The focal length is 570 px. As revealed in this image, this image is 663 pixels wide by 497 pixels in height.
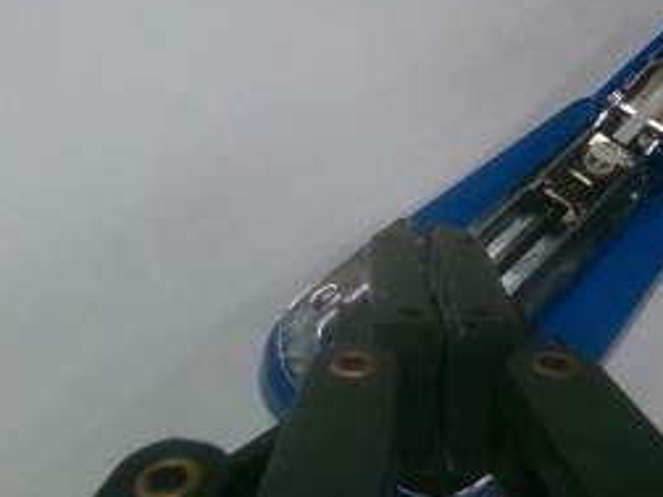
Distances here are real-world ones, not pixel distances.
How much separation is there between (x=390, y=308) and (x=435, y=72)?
138 mm

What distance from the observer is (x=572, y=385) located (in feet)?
0.214

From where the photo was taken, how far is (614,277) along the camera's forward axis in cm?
13.2

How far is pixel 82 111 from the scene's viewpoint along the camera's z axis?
0.185m

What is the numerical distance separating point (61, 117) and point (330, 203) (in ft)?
0.301

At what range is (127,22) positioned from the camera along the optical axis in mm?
214

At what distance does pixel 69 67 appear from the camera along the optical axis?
198 millimetres

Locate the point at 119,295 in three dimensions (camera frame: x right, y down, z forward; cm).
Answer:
(-5.2, 1.2, 14.4)

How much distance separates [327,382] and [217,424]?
0.216ft

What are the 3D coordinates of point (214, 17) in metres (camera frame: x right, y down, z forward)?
(-0.044, -0.087, 0.216)

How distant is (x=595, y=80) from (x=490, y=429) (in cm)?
16.1

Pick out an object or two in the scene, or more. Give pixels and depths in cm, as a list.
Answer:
- bright metal channel (653, 101): 13.8 cm

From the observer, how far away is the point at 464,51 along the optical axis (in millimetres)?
204

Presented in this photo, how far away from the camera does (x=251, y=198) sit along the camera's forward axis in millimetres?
163

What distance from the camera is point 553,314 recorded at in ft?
0.381

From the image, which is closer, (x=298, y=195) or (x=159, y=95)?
(x=298, y=195)

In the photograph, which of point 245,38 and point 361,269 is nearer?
point 361,269

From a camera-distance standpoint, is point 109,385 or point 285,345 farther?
point 109,385
